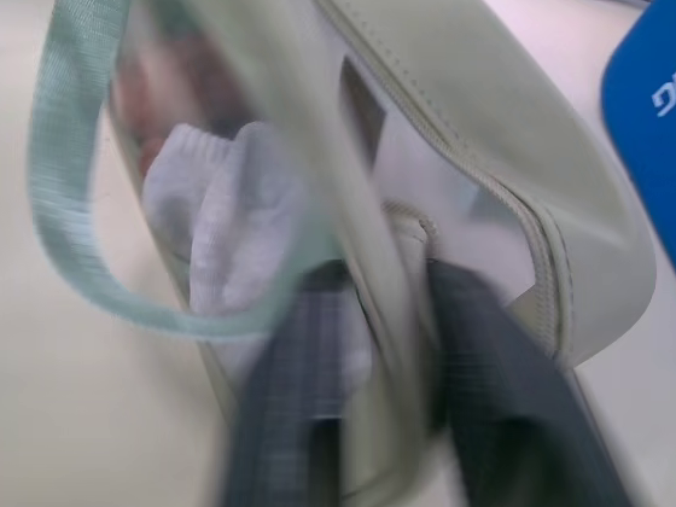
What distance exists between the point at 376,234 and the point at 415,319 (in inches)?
0.62

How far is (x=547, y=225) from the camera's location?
0.10 metres

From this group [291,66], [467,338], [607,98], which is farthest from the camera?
[607,98]

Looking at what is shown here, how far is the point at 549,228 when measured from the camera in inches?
3.73

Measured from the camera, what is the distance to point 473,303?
7.5 centimetres

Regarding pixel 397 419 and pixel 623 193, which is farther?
pixel 623 193

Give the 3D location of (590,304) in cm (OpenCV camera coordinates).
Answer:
(5.0, 1.0, 9.4)

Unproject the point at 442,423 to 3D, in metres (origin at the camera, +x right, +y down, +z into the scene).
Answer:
(0.017, 0.028, 0.077)

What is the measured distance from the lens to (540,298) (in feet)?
0.30

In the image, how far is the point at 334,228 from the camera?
0.279 feet

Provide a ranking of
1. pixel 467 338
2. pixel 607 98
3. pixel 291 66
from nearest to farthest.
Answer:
pixel 467 338 < pixel 291 66 < pixel 607 98

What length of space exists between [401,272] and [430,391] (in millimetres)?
20

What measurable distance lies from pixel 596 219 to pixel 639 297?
1.9cm

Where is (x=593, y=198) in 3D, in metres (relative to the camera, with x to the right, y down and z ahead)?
(0.058, -0.013, 0.108)

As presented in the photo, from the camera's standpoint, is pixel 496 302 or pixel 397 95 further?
pixel 397 95

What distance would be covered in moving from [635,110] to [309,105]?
0.34m

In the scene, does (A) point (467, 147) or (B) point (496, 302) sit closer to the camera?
(B) point (496, 302)

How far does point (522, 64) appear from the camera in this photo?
11.7 centimetres

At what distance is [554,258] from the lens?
0.304 feet

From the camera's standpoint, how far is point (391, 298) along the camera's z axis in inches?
3.08

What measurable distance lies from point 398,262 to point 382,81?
0.04 m

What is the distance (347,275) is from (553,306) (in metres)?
0.04

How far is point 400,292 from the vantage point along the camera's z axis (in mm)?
79
